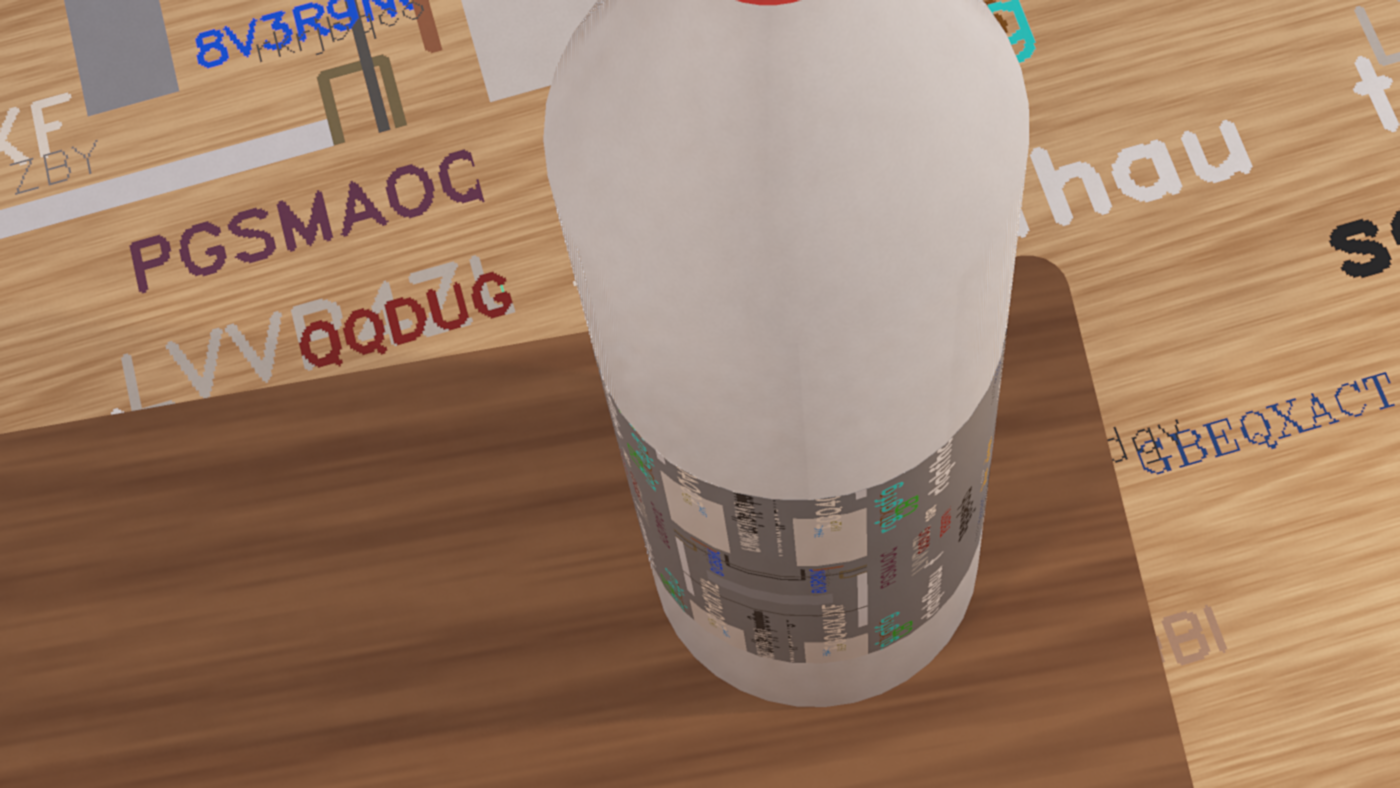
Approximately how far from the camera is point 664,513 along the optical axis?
0.53 metres

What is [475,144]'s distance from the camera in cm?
70.3

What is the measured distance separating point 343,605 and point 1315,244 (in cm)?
28.9

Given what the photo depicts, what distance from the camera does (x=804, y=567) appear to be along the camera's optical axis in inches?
20.67

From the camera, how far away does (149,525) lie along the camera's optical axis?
66.2 centimetres

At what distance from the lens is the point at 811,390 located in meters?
0.43

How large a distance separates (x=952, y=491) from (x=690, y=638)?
122 mm

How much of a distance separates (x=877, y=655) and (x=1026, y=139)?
0.20m

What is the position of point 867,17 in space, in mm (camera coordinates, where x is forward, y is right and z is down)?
(382, 27, -60)

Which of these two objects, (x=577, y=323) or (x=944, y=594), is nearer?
(x=944, y=594)

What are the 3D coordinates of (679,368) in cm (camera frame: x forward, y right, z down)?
(43.8, -0.4, -0.5)

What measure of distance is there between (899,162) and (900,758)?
0.855 ft

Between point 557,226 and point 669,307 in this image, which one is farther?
point 557,226

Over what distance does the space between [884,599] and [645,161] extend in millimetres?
184

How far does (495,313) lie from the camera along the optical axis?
68.1 centimetres

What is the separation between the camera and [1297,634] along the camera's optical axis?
0.63 metres

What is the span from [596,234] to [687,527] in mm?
121

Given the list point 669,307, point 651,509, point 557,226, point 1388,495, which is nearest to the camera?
point 669,307

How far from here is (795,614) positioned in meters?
0.56

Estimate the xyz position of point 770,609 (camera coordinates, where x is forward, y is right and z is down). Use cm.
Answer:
(55.6, 1.6, 5.0)

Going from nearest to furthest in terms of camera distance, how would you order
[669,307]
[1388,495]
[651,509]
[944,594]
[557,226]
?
[669,307] < [651,509] < [944,594] < [1388,495] < [557,226]

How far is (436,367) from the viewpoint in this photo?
2.214 ft
